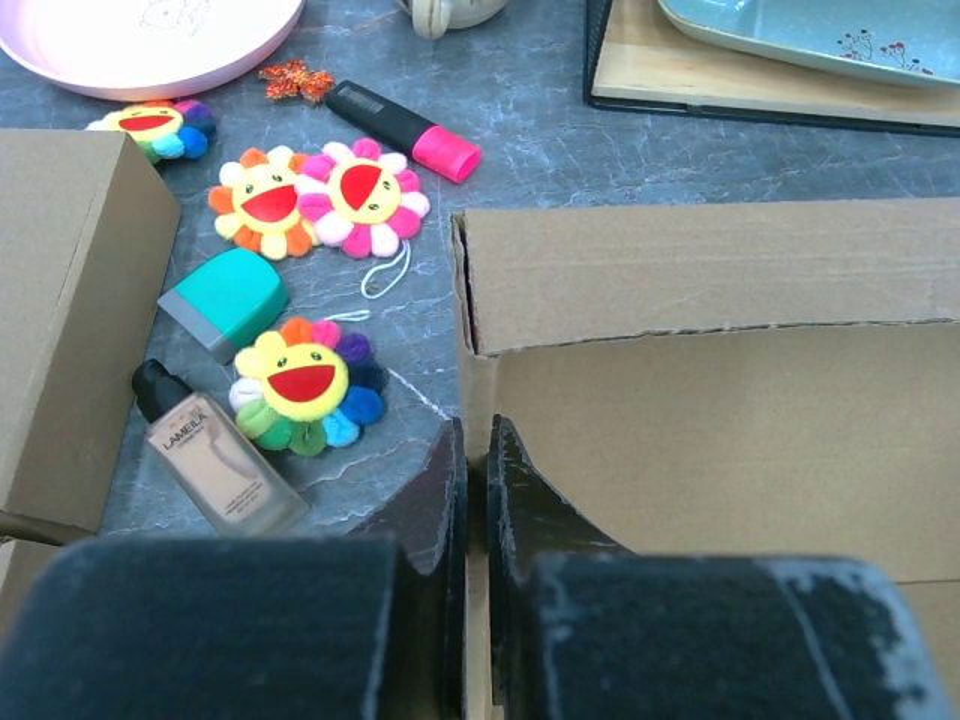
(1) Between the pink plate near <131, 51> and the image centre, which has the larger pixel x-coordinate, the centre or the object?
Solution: the centre
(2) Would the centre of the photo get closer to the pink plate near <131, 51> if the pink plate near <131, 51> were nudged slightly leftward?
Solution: no
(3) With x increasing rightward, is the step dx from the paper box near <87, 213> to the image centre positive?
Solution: yes
